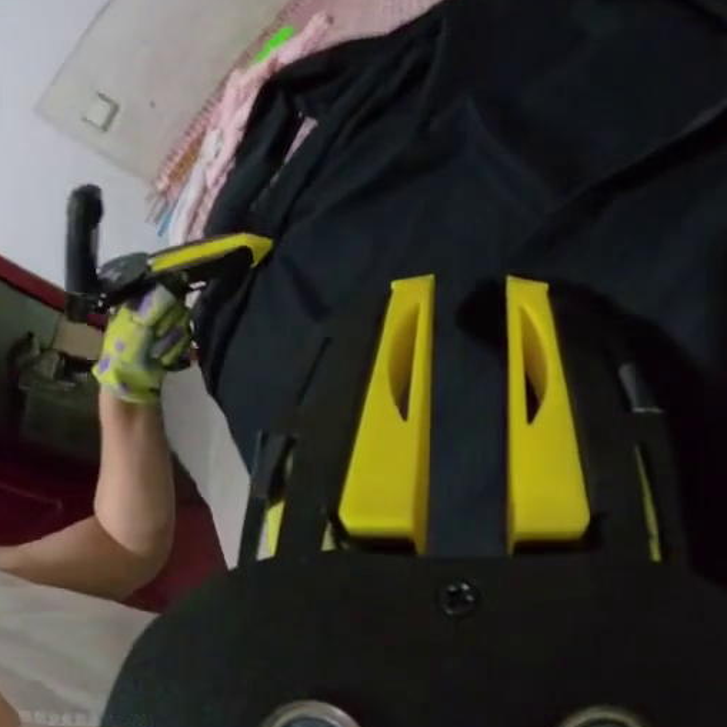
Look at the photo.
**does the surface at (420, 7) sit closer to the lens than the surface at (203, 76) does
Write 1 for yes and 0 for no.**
1

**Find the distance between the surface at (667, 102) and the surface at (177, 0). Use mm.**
roughly 1560 mm

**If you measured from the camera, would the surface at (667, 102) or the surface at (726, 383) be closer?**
the surface at (726, 383)

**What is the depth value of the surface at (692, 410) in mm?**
roughly 130 mm

